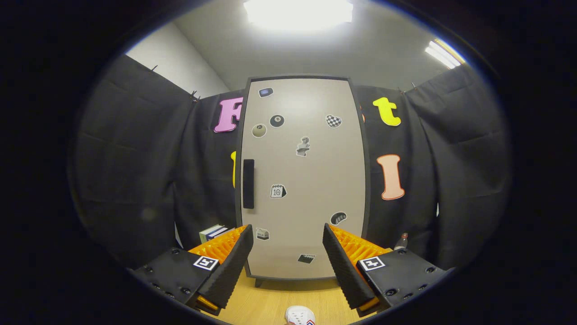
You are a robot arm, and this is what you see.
1. From this vantage point, how far off is the shoe cabinet @ <302, 180>? Round it.
Roughly 39 centimeters.
2. The surface at <278, 127> or the surface at <397, 180>, which one's closer?
The surface at <278, 127>.
3. Could you check if the dark vertical handle @ <248, 183> is closer to the camera than 70 centimeters?
Yes.
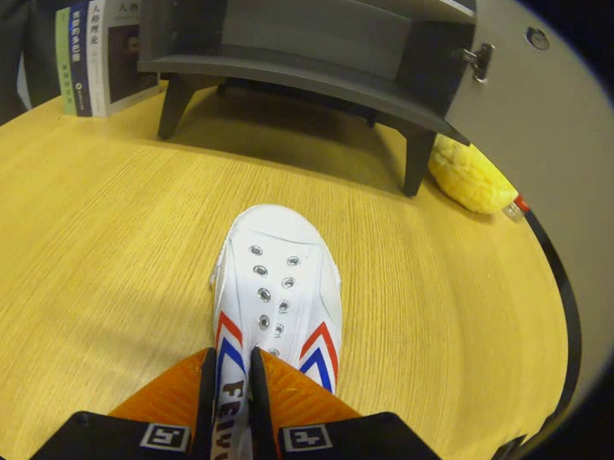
4. From this vantage point, how far off is the wooden table @ <44, 265>? Round it.
Roughly 15 centimeters.
5. The surface at <192, 402> or the white shoe @ <276, 288>, which one's closer?
The surface at <192, 402>.
6. Could you check if the surface at <425, 317> is closer to the camera than 10 centimeters?
No.
